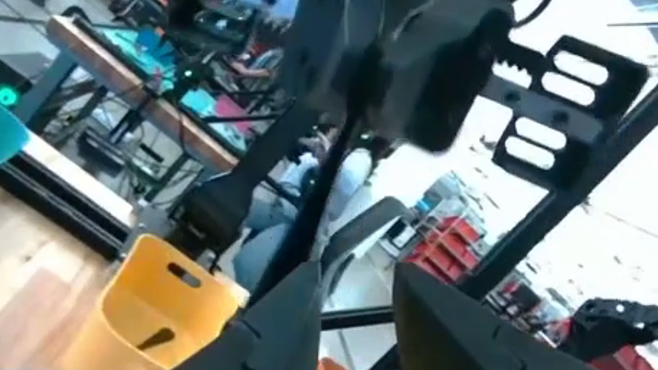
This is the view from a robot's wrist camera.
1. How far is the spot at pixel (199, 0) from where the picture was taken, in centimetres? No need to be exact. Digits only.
21
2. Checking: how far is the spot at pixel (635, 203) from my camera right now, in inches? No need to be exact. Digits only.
144
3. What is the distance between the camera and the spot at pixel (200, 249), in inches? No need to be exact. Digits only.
24
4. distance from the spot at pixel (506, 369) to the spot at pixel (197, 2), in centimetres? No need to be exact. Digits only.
20
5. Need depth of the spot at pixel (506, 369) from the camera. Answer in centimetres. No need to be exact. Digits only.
6
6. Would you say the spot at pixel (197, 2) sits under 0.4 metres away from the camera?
yep
